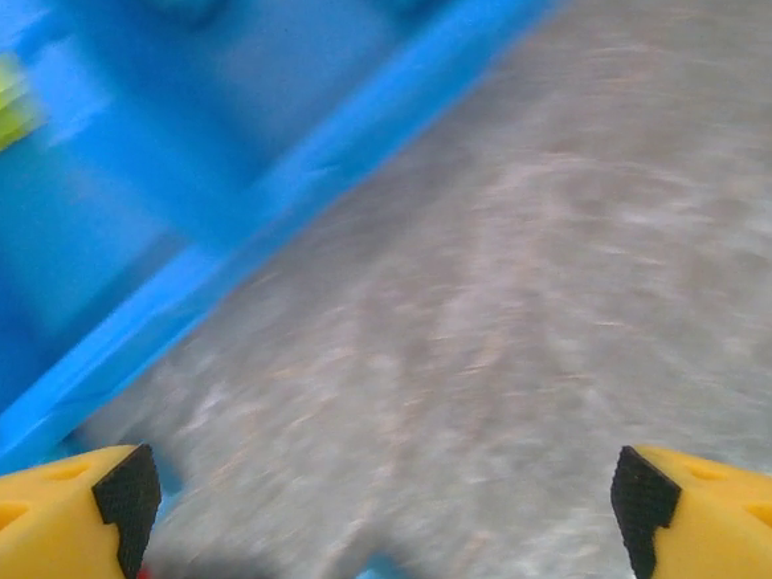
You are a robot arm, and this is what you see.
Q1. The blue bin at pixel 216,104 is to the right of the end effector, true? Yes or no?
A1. no

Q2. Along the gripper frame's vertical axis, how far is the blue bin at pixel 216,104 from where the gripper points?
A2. You'd move 3.7 cm up.

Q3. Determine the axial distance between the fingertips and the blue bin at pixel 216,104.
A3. Something like 20.1 cm.

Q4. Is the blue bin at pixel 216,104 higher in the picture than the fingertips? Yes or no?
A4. Yes.

